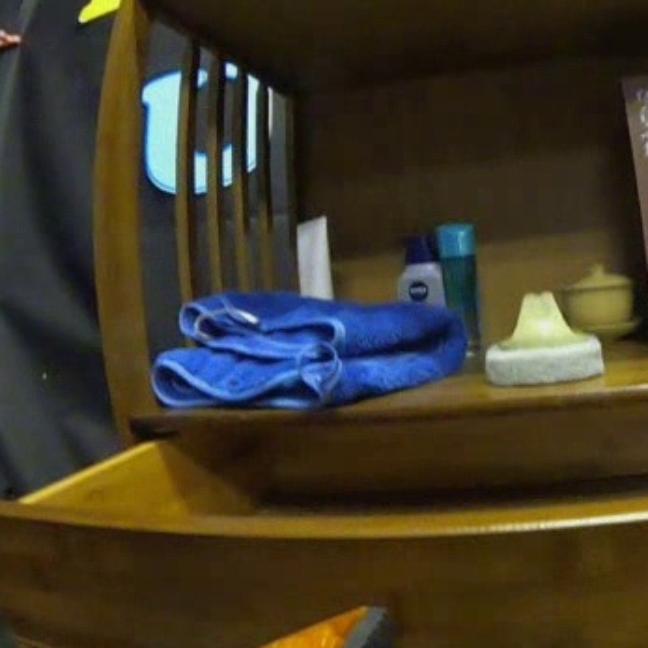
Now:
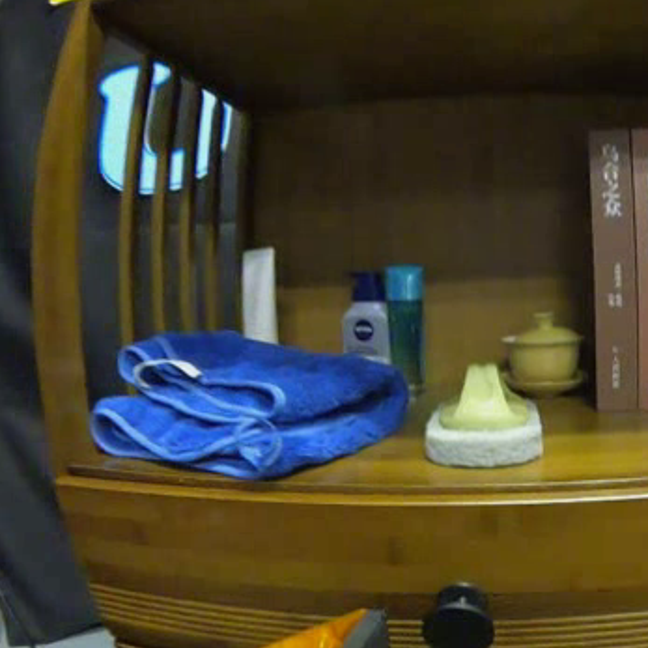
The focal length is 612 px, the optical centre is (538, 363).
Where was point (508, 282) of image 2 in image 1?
[558, 239]
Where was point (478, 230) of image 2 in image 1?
[526, 191]
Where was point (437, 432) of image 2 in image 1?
[496, 354]
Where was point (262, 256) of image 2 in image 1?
[315, 226]
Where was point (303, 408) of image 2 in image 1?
[363, 339]
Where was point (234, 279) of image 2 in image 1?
[289, 255]
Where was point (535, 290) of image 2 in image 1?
[584, 244]
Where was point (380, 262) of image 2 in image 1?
[430, 225]
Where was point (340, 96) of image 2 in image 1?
[379, 73]
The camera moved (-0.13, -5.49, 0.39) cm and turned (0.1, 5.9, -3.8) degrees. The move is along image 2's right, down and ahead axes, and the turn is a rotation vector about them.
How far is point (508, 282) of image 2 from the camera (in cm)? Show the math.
Same point in image 1: (558, 239)
Lens distortion: too large to triangulate
Estimated depth ~ 65.1 cm
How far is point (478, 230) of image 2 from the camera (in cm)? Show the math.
Same point in image 1: (526, 191)
Lens distortion: too large to triangulate
Estimated depth ~ 64.3 cm
